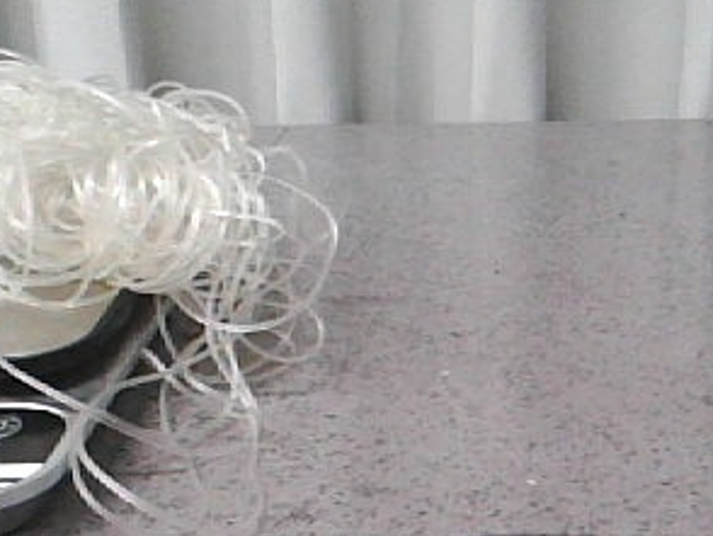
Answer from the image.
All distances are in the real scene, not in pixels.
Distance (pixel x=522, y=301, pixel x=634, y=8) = 36.8 centimetres.
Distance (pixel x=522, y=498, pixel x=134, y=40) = 56.6 centimetres.
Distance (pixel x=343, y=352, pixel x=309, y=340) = 1.8 centimetres.
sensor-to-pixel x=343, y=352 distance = 44.2 centimetres.
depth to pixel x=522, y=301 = 48.0 centimetres.
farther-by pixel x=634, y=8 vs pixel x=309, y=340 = 32.5 centimetres.
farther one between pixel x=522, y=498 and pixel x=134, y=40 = Pixel x=134, y=40.
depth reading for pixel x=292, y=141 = 76.2 centimetres.
